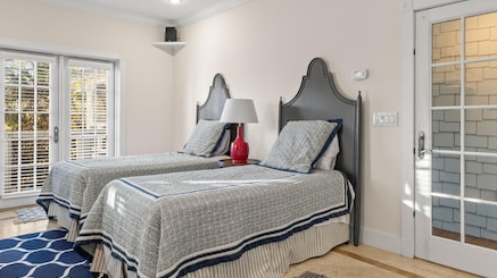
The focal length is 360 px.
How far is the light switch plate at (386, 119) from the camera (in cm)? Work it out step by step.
Opposite edges: (372, 119), (398, 119)
Actual size: about 21.8 cm
Apparent size = 398 - 372 = 26 px
Depth = focal length * actual size / apparent size = 360 * 21.8 / 26 = 301.8 cm
